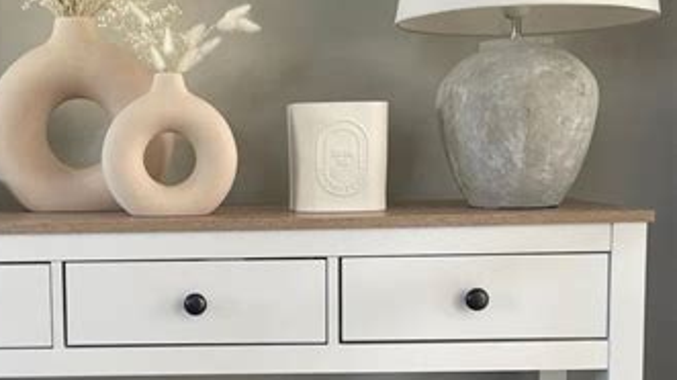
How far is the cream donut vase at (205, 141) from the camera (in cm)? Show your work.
Edge pixels: (167, 71), (167, 217)
Real span ≈ 20.3 cm
Apparent span = 217 - 71 = 146 px
Focal length ≈ 1080 px
Depth = focal length * real span / apparent span = 1080 * 20.3 / 146 = 150.2 cm
